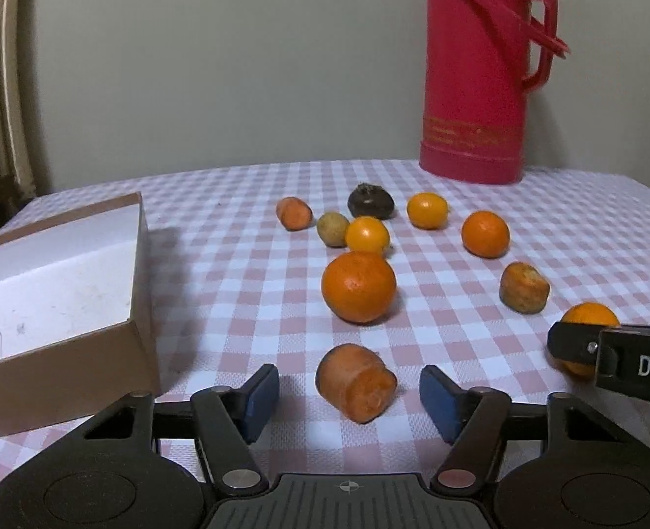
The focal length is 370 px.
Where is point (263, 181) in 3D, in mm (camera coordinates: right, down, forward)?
(-79, -106, 457)

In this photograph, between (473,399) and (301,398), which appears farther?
(301,398)

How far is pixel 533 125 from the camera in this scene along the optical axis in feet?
1.737

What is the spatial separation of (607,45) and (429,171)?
476 mm

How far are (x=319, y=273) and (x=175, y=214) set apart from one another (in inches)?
8.27

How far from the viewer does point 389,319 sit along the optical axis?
209mm

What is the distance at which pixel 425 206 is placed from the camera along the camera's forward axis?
11.98 inches

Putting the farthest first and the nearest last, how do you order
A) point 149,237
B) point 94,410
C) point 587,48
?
point 587,48, point 149,237, point 94,410

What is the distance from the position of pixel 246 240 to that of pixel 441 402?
0.231 metres

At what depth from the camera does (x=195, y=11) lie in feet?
1.466

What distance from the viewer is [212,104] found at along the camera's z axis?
1.720 feet

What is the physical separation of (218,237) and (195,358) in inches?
6.09

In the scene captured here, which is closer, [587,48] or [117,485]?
[117,485]

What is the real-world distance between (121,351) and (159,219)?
26.0 cm

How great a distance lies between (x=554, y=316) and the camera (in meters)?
0.199

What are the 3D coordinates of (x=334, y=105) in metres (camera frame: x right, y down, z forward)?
(0.012, -0.245, 0.529)

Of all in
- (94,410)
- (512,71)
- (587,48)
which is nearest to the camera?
(94,410)

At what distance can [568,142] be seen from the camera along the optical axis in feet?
1.768

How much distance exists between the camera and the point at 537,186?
0.439m

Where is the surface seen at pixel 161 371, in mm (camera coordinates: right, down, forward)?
(-87, 55, 175)

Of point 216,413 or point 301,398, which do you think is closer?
point 216,413

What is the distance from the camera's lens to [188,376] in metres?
0.171

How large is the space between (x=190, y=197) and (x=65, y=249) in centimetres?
17.0
